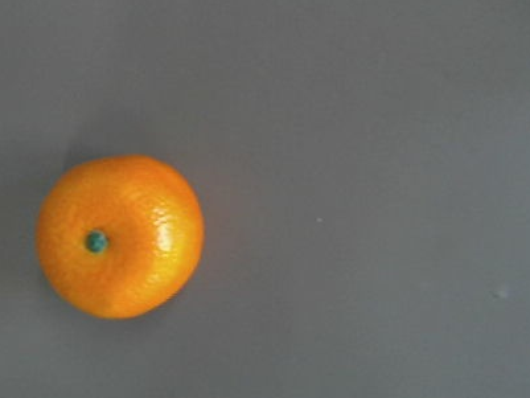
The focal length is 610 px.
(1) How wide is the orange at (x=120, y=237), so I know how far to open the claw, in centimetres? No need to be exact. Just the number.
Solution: 7
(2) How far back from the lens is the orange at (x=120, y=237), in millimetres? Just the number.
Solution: 254
